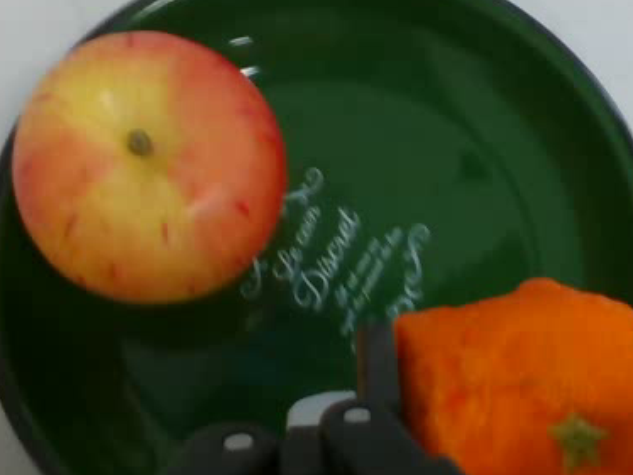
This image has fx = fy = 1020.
Estimate depth: the spot at <275, 264>. [mm] Roughly is fine.
Answer: The spot at <275, 264> appears at a camera distance of 358 mm.
I'd like the distance from the camera to the spot at <104, 338>. [mm] Roughly is fine.
Answer: The estimated depth of the spot at <104, 338> from the camera is 345 mm.
Who's closer to the camera, the spot at <149, 93> or the orange located at <542, 394>?
Answer: Of the spot at <149, 93> and the orange located at <542, 394>, the shallower in depth is the orange located at <542, 394>.
Please compare the spot at <105, 169> and the spot at <476, 393> and say which is nearer to the camera.
Answer: Between the spot at <105, 169> and the spot at <476, 393>, the lens is nearest to the spot at <476, 393>.
Is the spot at <571, 120> farther from the camera than the spot at <12, 168>? Write 1 for yes and 0 for no.
Answer: 1
